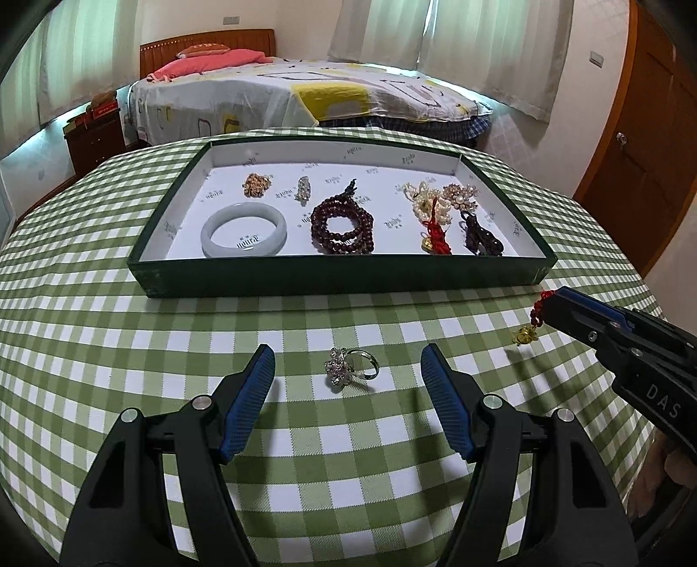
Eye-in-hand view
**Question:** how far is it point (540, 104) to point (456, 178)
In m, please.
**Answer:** 1.403 meters

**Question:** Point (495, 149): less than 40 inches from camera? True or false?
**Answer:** False

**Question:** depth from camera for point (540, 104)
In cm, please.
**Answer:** 96.7 centimeters

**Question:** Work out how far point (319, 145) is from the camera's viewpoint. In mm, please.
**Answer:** 289 millimeters

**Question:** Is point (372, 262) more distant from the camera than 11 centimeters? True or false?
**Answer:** True

